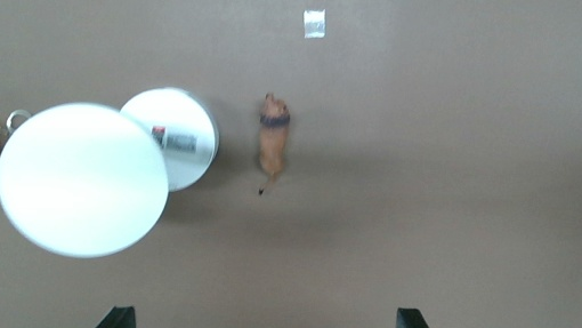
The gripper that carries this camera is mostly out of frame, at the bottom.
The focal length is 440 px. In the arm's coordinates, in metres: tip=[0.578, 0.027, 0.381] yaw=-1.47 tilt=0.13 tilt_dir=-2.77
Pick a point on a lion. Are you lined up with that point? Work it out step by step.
Lion: at (274, 132)
Going straight down, the gripper lands at: (275, 144)
Error right in the picture ≈ 0.000 m
Error up in the picture ≈ 0.016 m
Picture right, in the arm's axes = (cos(yaw), sin(yaw)) = (cos(-1.47), sin(-1.47)) = (0.101, -0.995)
Picture up, in the arm's axes = (-sin(yaw), cos(yaw)) = (0.995, 0.101)
Move = error right × picture right + error up × picture up = 0.000 × (0.101, -0.995) + 0.016 × (0.995, 0.101) = (0.016, 0.002) m
New position = tip + move = (0.578, 0.027) + (0.016, 0.002) = (0.594, 0.029) m
Distance to move = √(0.016² + 0.002²) = 0.016 m
Lined up (within 0.02 m)? 0.016 < 0.02, so yes
